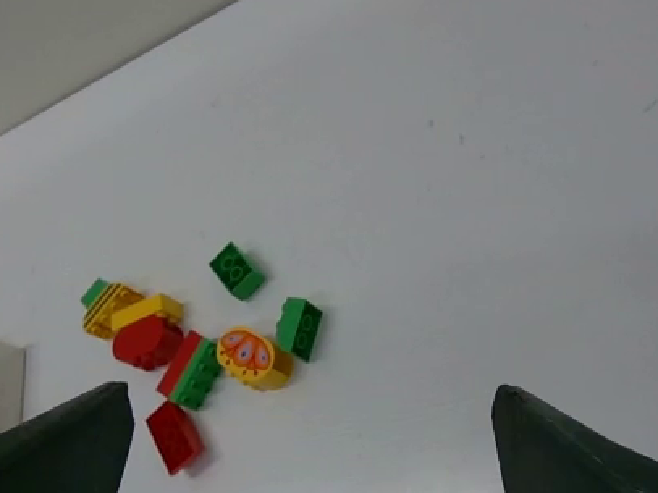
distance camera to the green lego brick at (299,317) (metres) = 0.525
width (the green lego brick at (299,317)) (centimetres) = 3.5
